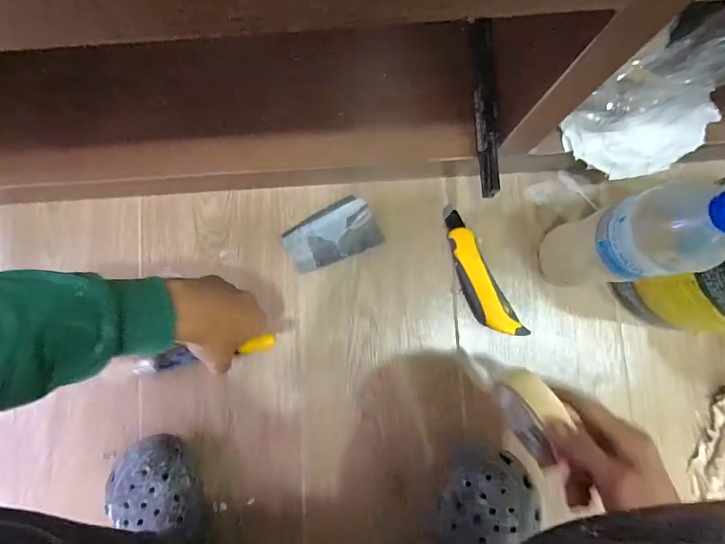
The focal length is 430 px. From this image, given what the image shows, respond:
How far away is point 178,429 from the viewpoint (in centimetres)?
52.6

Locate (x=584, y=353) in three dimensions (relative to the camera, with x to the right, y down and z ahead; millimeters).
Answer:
(278, 102, 557)

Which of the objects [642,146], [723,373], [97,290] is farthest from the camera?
[723,373]

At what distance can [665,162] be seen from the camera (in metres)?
0.51

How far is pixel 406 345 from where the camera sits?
0.56 m

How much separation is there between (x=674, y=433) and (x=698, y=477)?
0.172 feet

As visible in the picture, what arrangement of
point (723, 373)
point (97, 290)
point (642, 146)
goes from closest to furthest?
point (97, 290)
point (642, 146)
point (723, 373)

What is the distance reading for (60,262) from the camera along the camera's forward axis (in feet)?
1.80

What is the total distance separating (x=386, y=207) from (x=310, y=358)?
218 mm

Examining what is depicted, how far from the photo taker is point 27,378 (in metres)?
0.26

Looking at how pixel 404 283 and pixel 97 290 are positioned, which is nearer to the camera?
pixel 97 290

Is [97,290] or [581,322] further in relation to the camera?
[581,322]

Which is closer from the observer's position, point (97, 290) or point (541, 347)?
point (97, 290)

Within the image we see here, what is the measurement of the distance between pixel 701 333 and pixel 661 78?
1.028ft

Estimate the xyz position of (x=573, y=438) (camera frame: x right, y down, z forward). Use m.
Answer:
(0.172, 0.136, 0.364)

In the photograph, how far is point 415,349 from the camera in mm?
558

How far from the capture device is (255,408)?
0.54m

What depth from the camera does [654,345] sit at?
0.56 metres

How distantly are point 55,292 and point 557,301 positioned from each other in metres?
0.53

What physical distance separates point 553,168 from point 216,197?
1.486 ft

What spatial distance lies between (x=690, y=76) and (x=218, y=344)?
1.761 ft

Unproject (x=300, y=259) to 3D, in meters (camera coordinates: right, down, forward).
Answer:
(-0.081, -0.016, 0.555)

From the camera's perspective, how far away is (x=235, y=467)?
1.758ft
